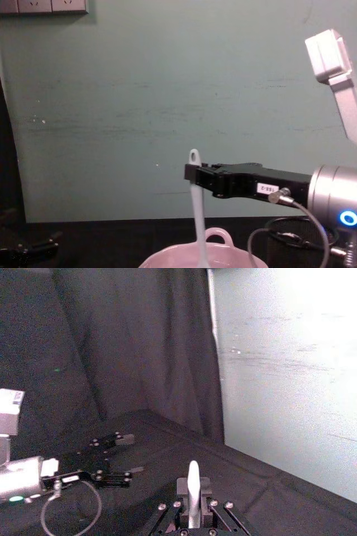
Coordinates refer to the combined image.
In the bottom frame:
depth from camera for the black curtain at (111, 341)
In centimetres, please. 75.5 centimetres
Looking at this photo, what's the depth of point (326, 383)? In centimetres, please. 60.7 centimetres
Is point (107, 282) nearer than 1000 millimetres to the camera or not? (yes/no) yes
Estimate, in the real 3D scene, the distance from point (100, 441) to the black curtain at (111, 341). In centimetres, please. 46.4 centimetres
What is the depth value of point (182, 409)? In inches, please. 36.6 inches
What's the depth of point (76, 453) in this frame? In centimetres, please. 36.7 centimetres
